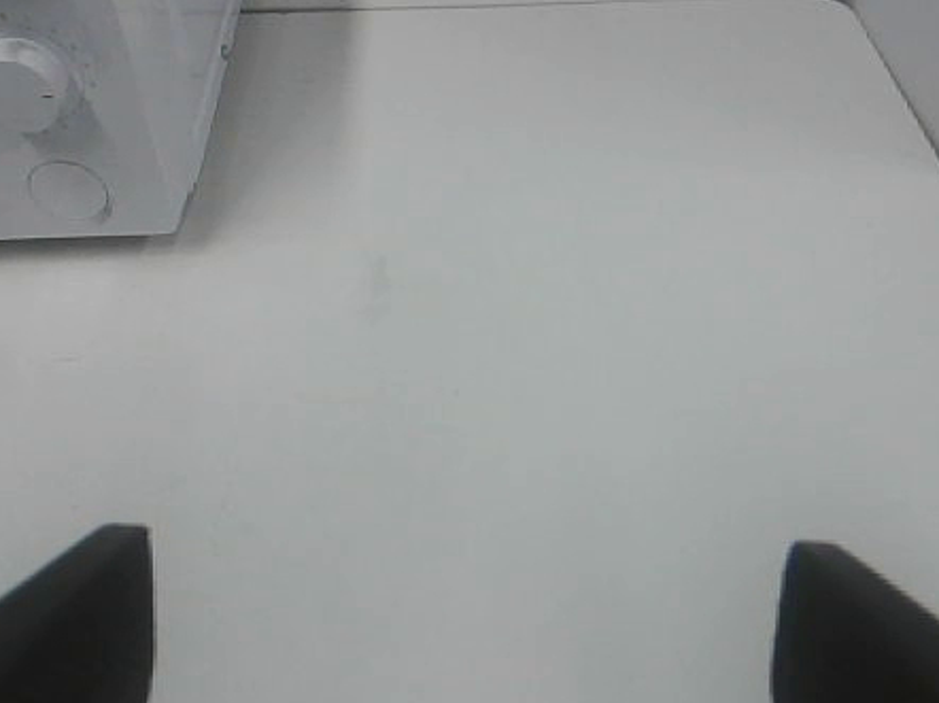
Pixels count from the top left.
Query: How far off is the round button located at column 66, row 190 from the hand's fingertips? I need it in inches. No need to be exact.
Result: about 17 in
